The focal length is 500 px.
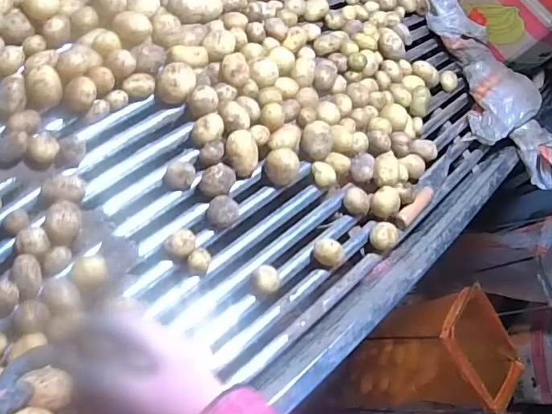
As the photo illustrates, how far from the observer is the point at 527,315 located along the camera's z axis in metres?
1.651

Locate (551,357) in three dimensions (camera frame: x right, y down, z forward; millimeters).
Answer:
(991, 436, 1489)

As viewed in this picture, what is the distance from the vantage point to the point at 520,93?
34.99 inches

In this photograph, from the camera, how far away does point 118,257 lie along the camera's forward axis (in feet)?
1.716

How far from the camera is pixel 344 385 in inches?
54.96

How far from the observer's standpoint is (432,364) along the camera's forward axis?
4.560 ft

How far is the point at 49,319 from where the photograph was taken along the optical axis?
1.487 ft

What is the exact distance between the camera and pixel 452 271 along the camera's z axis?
5.305ft

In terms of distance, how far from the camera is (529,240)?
4.831 ft

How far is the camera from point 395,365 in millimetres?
1402
